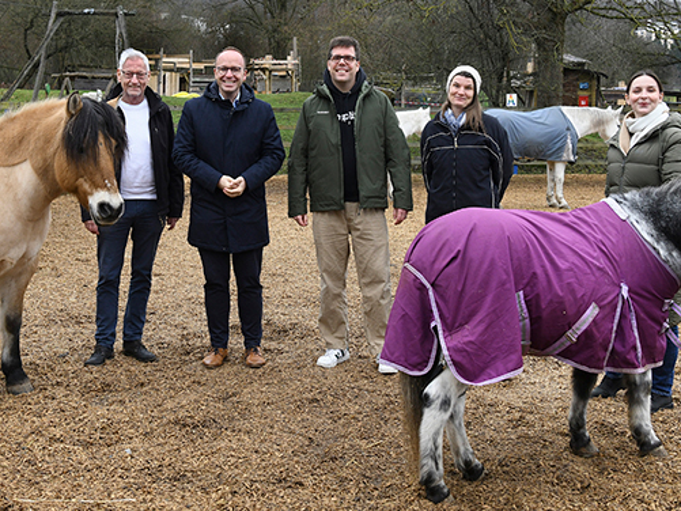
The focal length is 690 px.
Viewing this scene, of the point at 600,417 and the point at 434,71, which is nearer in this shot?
the point at 600,417

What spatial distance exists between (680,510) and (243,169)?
9.02ft

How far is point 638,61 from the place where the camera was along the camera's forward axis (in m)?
23.4

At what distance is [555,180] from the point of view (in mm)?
11011

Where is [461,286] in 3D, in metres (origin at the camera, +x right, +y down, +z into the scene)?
(0.42, 0.11, 2.50)

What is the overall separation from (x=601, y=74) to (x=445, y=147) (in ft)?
54.4

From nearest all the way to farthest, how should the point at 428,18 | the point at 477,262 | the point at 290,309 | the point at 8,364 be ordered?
1. the point at 477,262
2. the point at 8,364
3. the point at 290,309
4. the point at 428,18

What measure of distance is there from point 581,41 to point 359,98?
20956 mm

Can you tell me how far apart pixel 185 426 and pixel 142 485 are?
0.62 meters

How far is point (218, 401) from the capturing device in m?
3.67

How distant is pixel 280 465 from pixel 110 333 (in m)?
1.82

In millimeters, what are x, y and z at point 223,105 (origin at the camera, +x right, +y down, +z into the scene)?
(-701, -899, 4100)

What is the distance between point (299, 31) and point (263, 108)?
2179 centimetres

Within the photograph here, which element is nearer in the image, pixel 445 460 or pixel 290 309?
pixel 445 460

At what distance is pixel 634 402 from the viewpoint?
9.90ft

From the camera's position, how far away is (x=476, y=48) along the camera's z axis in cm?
1503

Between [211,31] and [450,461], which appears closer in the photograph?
[450,461]

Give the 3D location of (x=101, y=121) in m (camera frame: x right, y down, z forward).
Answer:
(-1.18, -0.66, 3.33)

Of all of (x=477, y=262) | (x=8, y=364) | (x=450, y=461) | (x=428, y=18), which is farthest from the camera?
(x=428, y=18)

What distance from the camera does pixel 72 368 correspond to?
4.09 meters

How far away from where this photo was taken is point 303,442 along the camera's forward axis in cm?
319

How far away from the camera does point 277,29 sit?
85.9 feet

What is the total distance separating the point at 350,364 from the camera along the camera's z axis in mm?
4337
